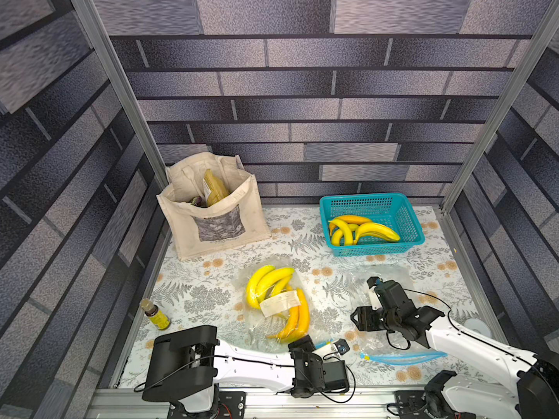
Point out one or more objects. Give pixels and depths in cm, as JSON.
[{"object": "white round cap", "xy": [477, 325], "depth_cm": 84.4}, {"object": "beige canvas tote bag", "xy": [240, 219], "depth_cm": 98.7}, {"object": "small yellow glass bottle", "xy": [159, 318], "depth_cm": 84.0}, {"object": "yellow item in tote", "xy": [218, 190], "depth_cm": 95.7}]
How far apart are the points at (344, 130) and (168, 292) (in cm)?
84.1
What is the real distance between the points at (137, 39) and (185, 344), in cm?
83.1
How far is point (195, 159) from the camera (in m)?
1.053
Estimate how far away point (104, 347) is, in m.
0.811
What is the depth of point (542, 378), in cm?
42.4
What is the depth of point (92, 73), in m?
0.761
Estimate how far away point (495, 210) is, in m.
0.969
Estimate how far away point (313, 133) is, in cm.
101.4
